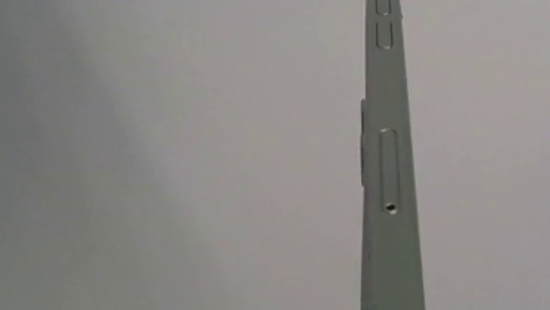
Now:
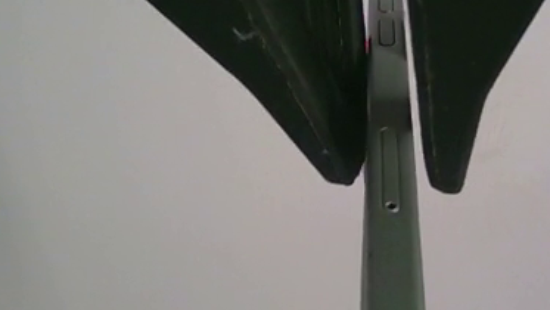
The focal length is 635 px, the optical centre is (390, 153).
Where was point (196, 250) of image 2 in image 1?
[322, 237]
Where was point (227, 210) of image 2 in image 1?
[346, 192]
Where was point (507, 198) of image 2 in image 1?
out of view
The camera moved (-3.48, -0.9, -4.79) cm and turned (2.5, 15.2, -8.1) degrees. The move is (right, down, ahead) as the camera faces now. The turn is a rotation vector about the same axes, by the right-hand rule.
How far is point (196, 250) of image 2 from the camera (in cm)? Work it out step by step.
Match in image 1: (322, 237)
Lens distortion: small
Corrected for the turn = (322, 237) rotated by (-2.5, -15.2, 8.1) degrees = (127, 249)
Disparity in x = 127 - 196 = -69 px
Pixels from centre = 127 - 390 = -263 px
Depth = (focal length * move right - pixels from centre * move ahead) / disparity = (635 * (-3.48) - (-263) * (-4.79)) / (-69) = (-2209.8 - 1259.77) / (-69) = -3469.57 / (-69) = 50.3 cm
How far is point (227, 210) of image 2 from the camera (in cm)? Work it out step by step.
Match in image 1: (346, 192)
Lens distortion: small
Corrected for the turn = (346, 192) rotated by (-2.5, -15.2, 8.1) degrees = (162, 204)
Disparity in x = 162 - 227 = -65 px
Pixels from centre = 162 - 390 = -228 px
Depth = (focal length * move right - pixels from centre * move ahead) / disparity = (635 * (-3.48) - (-228) * (-4.79)) / (-65) = (-2209.8 - 1092.12) / (-65) = -3301.92 / (-65) = 50.8 cm
